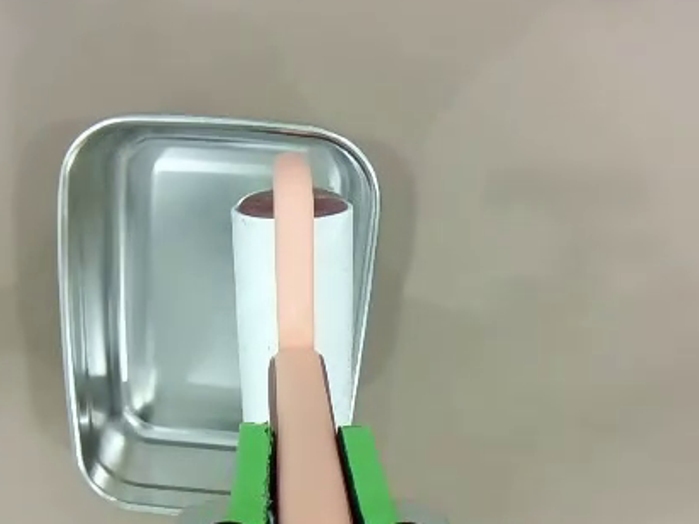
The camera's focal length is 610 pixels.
- what is distance of the point at (676, 385) to the camera
I need it in centimetres.
- 34.5 centimeters.
- What's the range from the camera to the lint roller at (306, 284)? I need it in centimetres.
- 17.9 centimeters.
- Calculate the distance from the pan at (119, 319) to the lint roller at (306, 284). I need it in centimetres.
- 15.8 centimeters.
- What's the distance between the point at (676, 385) and the point at (550, 358)? I need it in centimetres.
- 9.7 centimeters.
- Based on this photo, what's the distance between the point at (319, 48) and the point at (75, 426)? I need it in centimetres.
- 20.7 centimeters.
- Compute the depth of the point at (550, 358) in camera coordinates. I need it in centimetres.
- 33.0 centimeters.
